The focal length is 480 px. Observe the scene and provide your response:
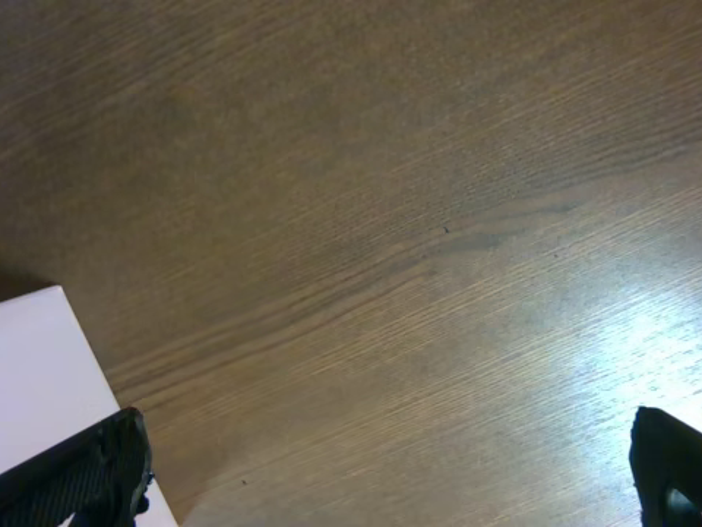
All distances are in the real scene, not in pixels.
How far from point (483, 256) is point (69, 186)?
260mm

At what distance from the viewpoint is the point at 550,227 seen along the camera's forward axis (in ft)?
0.94

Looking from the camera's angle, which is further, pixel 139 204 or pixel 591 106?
pixel 139 204

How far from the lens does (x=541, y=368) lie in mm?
302

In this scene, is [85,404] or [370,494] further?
[370,494]

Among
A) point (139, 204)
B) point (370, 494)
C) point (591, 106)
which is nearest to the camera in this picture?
point (591, 106)

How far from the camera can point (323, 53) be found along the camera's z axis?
0.28 meters

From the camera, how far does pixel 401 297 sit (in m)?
0.30

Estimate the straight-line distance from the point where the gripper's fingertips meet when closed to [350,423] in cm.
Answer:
23.1

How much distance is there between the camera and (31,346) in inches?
10.61

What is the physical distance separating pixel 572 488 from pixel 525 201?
0.649ft

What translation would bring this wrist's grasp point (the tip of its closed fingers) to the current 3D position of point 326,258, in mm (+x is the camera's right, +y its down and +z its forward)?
(-20, -38, 204)

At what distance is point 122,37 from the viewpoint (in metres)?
0.29

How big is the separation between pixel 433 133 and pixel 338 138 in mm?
57

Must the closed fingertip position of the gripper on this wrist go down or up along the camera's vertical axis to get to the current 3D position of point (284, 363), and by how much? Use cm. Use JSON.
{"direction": "down", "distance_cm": 3.0}

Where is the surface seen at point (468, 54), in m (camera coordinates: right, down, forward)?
(0.070, -0.123, 0.276)

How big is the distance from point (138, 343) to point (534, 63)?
0.30 metres

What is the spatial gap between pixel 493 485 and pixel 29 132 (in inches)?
14.63

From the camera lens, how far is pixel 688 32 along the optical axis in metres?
0.27

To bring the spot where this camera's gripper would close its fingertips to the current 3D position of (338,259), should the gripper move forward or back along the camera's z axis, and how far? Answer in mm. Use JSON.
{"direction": "forward", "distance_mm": 203}

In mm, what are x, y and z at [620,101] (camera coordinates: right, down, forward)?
(163, -97, 275)

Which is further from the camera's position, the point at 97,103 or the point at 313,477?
the point at 313,477

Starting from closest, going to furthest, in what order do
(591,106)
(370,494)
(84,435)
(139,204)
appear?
(84,435)
(591,106)
(139,204)
(370,494)

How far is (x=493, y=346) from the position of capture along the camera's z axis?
301 millimetres

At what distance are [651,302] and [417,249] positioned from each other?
0.506 feet

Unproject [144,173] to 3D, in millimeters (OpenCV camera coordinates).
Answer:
(-126, -55, 297)

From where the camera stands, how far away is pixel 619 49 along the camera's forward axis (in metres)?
0.27
